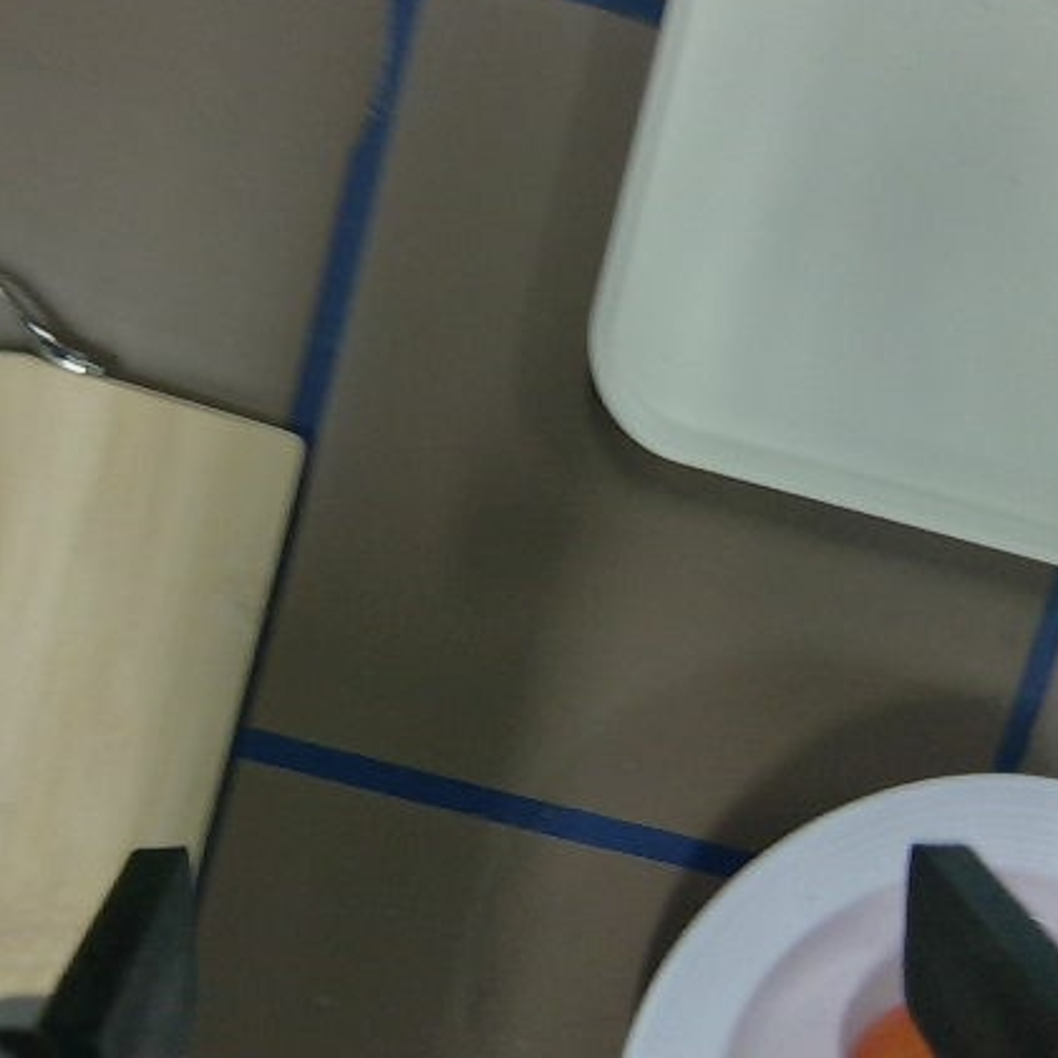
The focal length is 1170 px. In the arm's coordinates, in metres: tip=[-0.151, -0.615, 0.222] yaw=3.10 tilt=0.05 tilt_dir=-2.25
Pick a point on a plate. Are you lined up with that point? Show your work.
Plate: at (784, 968)
Spot straight below the gripper: (464, 587)
Gap right in the picture: about 0.102 m
Gap up in the picture: about -0.123 m
Picture right, in the arm's axes = (cos(yaw), sin(yaw)) = (cos(3.10), sin(3.10)) = (-0.999, 0.042)
Picture up, in the arm's axes = (-sin(yaw), cos(yaw)) = (-0.042, -0.999)
Move = gap right * picture right + gap up * picture up = 0.102 * (-0.999, 0.042) + (-0.123) * (-0.042, -0.999) = (-0.097, 0.127) m
Goal = tip + move = (-0.151, -0.615) + (-0.097, 0.127) = (-0.248, -0.488) m
Distance to move = sqrt((-0.097)^2 + 0.127^2) = 0.160 m
Lined up (within 0.02 m)? 0.160 >= 0.02, so no
